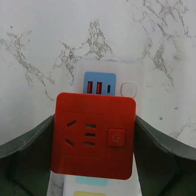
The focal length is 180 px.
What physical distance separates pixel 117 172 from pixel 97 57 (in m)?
0.14

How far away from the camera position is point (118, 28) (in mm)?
222

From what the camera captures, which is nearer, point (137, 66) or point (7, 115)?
point (137, 66)

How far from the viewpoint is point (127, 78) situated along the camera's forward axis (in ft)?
0.62

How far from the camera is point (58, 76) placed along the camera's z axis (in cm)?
22.0

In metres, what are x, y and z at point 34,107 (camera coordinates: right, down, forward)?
(-0.080, 0.012, 0.219)

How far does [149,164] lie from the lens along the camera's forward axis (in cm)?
9.9

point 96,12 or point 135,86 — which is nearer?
point 135,86

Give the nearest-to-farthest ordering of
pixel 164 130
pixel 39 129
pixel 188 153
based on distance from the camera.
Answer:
1. pixel 188 153
2. pixel 39 129
3. pixel 164 130

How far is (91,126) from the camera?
125 mm

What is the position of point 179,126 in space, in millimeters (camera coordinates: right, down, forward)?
(98, 34, 212)

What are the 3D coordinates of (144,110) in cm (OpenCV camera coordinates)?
(5.7, 1.5, 21.4)

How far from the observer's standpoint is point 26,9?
22.7cm

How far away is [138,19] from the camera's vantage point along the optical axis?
0.22 meters

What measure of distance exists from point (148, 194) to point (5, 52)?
0.23m

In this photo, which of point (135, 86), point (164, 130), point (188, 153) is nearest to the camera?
point (188, 153)

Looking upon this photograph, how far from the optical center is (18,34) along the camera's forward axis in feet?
0.74

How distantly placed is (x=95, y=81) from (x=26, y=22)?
129 mm

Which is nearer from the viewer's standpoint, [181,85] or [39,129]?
[39,129]

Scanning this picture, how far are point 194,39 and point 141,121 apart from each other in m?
0.15

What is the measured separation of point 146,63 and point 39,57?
135 mm

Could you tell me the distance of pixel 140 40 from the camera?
0.721 ft

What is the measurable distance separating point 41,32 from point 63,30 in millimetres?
29
